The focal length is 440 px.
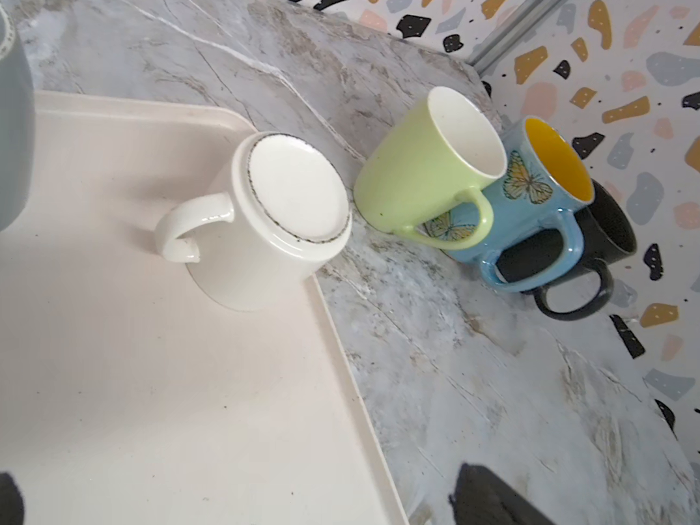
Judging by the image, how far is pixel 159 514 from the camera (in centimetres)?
20.7

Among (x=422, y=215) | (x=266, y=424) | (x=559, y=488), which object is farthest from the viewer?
(x=559, y=488)

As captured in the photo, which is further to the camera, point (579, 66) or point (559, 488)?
point (579, 66)

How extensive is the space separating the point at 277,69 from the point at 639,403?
1.712 feet

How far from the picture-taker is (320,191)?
25.7cm

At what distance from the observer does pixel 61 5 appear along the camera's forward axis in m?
0.287

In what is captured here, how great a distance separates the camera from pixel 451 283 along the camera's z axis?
0.452 meters

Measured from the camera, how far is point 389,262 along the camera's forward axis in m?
0.407

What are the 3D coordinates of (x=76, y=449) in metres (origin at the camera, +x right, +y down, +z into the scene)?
(-0.132, 0.086, 0.191)

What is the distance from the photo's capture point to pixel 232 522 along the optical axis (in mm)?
230

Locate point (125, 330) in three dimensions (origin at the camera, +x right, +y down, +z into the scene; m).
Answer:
(-0.127, 0.037, 0.227)

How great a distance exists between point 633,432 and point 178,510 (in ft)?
1.626

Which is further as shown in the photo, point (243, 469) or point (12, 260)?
point (243, 469)

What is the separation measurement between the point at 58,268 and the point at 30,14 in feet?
0.631

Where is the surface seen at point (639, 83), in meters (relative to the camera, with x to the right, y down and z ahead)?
(0.359, -0.219, 0.669)

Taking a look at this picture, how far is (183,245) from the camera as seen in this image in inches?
9.68

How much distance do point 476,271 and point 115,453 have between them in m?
0.381

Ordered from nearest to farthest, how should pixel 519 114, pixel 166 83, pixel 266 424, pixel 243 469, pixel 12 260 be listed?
pixel 12 260 → pixel 243 469 → pixel 266 424 → pixel 166 83 → pixel 519 114

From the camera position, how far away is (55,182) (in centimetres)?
23.2

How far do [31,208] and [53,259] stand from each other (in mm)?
33

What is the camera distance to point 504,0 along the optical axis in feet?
2.278

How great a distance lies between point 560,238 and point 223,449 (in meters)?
0.319
